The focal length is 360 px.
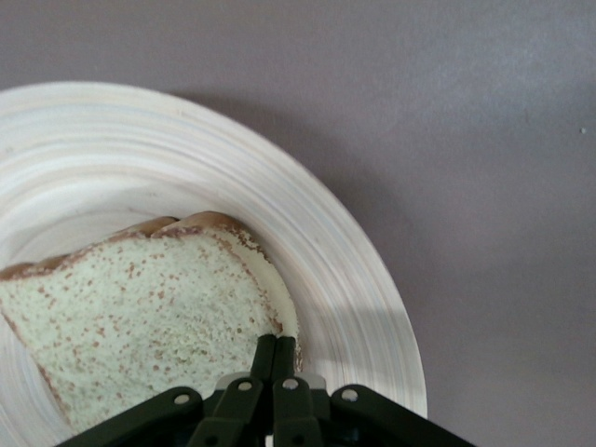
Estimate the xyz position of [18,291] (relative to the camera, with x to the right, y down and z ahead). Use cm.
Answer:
(-13.3, 3.2, 16.8)

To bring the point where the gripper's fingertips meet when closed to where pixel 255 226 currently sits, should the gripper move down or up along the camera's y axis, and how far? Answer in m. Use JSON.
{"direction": "up", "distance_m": 0.059}

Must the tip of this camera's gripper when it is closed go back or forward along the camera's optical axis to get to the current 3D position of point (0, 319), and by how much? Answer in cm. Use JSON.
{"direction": "forward", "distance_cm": 3.5}

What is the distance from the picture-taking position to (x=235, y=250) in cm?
15.0

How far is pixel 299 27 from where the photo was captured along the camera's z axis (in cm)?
16.1

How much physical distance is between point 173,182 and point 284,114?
0.060 meters

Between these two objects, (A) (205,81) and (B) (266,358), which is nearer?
(B) (266,358)

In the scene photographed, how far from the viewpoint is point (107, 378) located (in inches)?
6.75

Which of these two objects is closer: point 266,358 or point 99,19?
point 266,358

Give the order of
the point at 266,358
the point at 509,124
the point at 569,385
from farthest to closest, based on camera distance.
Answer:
1. the point at 569,385
2. the point at 509,124
3. the point at 266,358

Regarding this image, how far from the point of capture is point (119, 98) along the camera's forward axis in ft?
0.455

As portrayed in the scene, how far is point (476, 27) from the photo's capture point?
15.3 cm

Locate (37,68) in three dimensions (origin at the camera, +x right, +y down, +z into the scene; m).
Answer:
(-0.132, -0.079, 0.179)

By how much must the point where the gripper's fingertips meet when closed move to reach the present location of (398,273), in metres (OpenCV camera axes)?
(0.059, -0.036, 0.016)

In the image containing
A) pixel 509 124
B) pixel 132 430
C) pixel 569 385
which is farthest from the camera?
pixel 569 385

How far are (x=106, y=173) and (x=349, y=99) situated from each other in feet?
0.378

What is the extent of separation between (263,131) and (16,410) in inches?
8.64

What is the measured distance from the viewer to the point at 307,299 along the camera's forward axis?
0.520ft

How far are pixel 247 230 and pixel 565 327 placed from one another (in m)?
0.162

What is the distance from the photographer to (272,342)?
0.151 metres

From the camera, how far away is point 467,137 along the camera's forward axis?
0.163 meters

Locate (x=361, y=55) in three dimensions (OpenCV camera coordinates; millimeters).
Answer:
(27, -76, 160)

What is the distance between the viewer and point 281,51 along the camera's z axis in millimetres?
164

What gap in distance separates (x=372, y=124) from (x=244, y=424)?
13.2 centimetres

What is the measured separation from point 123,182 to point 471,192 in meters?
0.160

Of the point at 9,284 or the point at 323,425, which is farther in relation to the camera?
the point at 9,284

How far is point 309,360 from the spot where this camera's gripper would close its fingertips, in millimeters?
18
